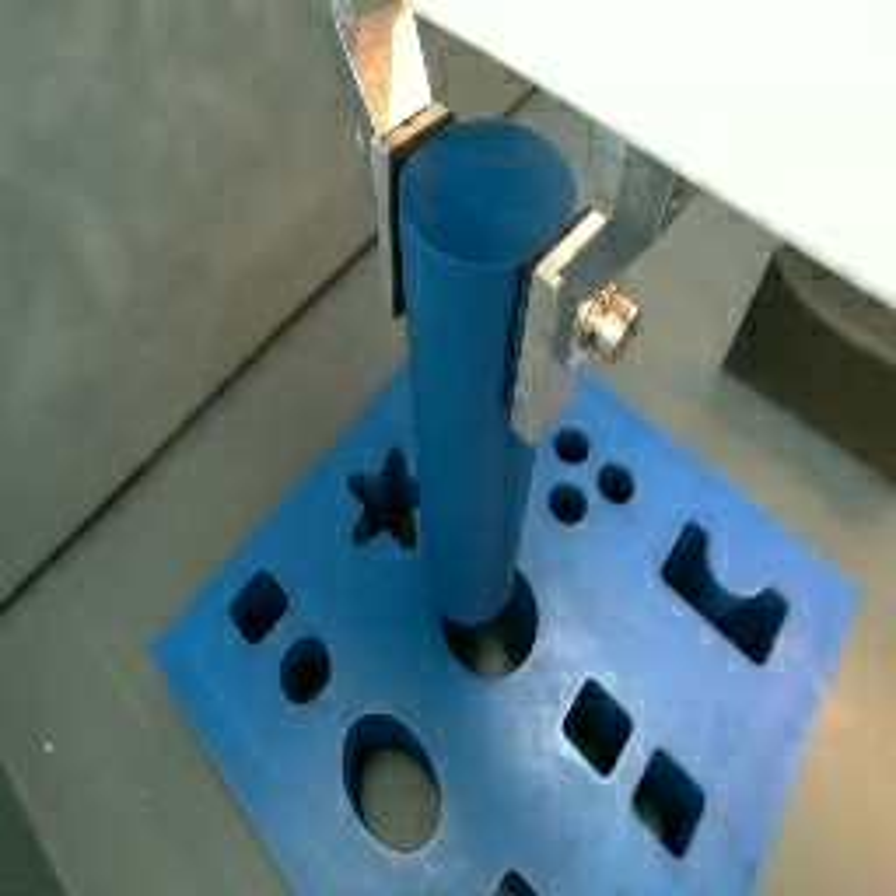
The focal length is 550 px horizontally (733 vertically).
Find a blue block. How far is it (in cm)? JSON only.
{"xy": [652, 736], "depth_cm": 21.9}
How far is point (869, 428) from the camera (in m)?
0.316
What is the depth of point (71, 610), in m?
0.302
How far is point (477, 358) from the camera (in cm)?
12.9
